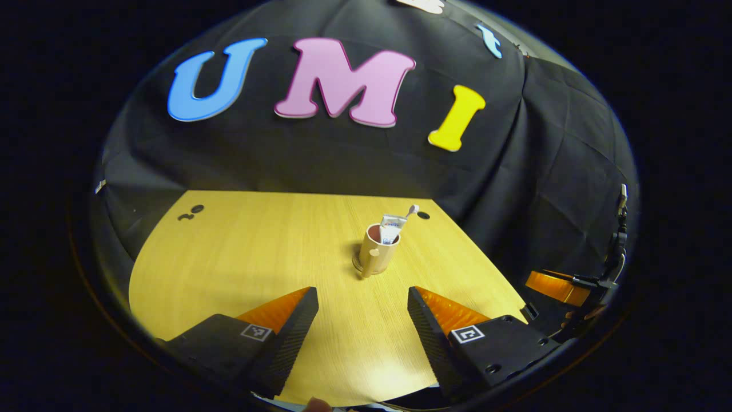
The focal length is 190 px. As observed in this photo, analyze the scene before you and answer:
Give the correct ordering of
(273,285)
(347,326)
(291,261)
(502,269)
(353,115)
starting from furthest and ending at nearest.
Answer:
(502,269) → (353,115) → (291,261) → (273,285) → (347,326)

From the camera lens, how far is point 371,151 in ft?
1.888

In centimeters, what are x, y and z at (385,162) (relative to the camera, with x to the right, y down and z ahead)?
(7.1, -19.6, 62.1)

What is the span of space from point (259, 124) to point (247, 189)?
0.278 m

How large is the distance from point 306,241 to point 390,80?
1.863 ft

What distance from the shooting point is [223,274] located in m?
0.293

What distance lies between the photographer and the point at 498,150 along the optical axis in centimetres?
67.2

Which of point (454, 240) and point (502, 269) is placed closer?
point (454, 240)

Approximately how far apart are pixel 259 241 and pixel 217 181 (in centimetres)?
34.0

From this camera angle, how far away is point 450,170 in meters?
0.715

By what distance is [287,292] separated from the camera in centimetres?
31.7

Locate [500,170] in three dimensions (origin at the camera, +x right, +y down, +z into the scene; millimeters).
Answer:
(652, -224, 690)

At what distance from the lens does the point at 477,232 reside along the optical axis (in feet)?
2.794

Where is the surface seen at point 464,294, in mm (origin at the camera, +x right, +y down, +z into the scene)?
(265, 252, 392)

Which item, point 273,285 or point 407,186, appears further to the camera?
point 407,186

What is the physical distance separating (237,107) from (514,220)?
3.950 ft

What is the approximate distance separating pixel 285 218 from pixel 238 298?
31.3 centimetres

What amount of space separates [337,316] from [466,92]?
2.763 feet

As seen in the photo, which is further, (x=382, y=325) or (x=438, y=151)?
(x=438, y=151)

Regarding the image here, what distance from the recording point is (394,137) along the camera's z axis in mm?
555

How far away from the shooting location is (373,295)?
1.182ft

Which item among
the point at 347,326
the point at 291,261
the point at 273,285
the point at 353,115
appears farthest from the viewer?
the point at 353,115

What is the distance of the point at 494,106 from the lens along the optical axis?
0.500 m
